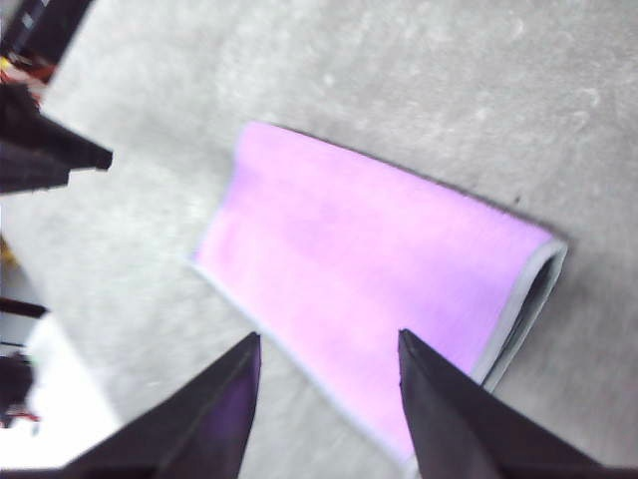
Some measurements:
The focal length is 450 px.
[request] Quick one: depth of the cloth @ (x=369, y=265) (centimetres)? Leave out the unit.
[reply] 25.3
[request] What's the camera's distance to the spot at pixel (x=491, y=279) (centimetres)? Leave out the unit.
[reply] 20.0
[request] In terms of depth, which comes first from the camera: the spot at pixel (x=212, y=72) or the spot at pixel (x=332, y=460)?
[reply] spot at pixel (x=332, y=460)
[request] What's the z-distance of the spot at pixel (x=124, y=308) from the camera (centimetres)? Leave out the unit.
[reply] 39.2
